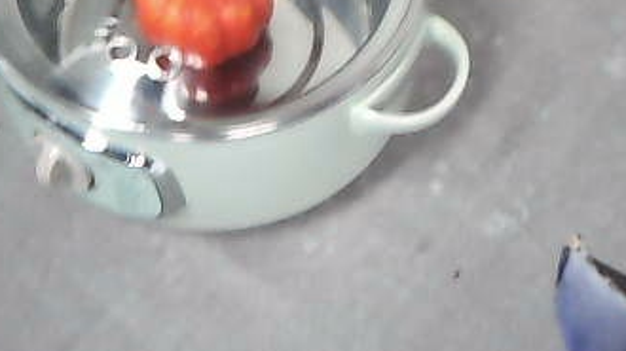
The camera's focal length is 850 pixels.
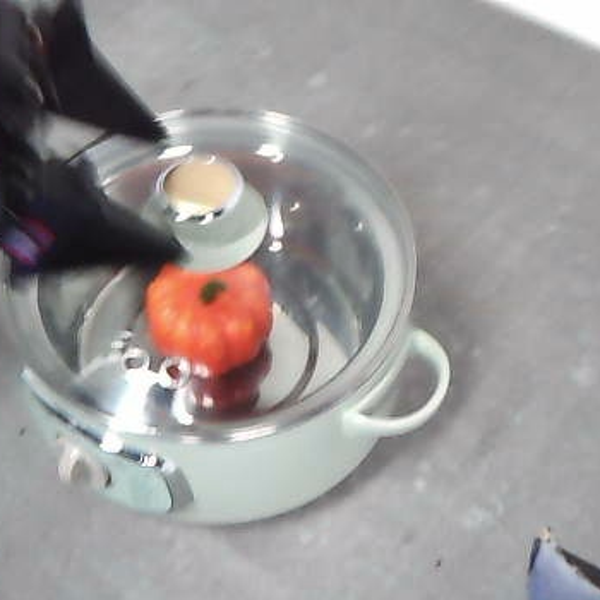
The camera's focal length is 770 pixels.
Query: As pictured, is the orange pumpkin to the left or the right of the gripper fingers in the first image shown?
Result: Left
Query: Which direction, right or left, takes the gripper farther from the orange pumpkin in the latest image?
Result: Right
